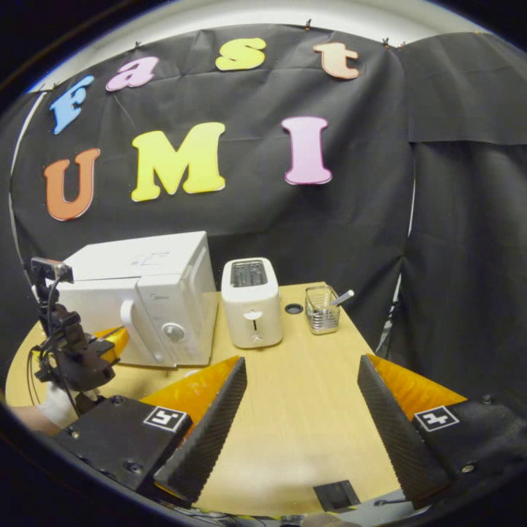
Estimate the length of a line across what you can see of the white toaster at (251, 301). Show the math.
Physical size ≈ 12.1 cm
Edges: (223, 305), (279, 299)
Size in pixels = √((279 - 223)² + (305 - 299)²) = 56 px
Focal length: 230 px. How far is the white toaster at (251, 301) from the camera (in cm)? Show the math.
Distance from the camera = focal length · physical size / size in pixels = 230 · 12.1 / 56 = 49.7 cm
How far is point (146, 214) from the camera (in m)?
0.714
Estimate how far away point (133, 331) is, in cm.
33.9
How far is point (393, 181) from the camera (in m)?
0.812
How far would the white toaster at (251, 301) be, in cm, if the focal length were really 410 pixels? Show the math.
Distance from the camera = focal length · physical size / size in pixels = 410 · 12.1 / 56 = 88.6 cm
